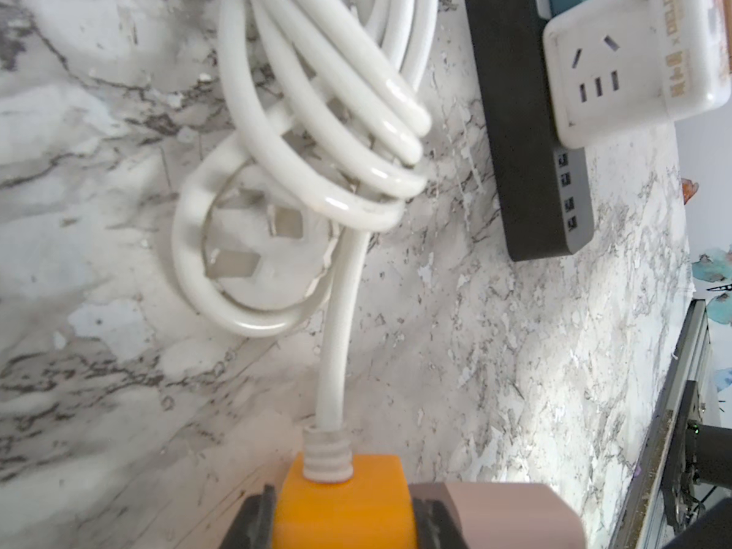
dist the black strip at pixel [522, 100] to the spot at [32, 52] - 205 mm.
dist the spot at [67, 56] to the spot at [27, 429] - 76 mm.
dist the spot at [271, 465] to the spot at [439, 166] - 137 mm.
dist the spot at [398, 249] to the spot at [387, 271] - 11 mm.
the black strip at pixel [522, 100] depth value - 219 mm.
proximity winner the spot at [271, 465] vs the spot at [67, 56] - The spot at [67, 56].
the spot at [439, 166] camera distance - 192 mm.
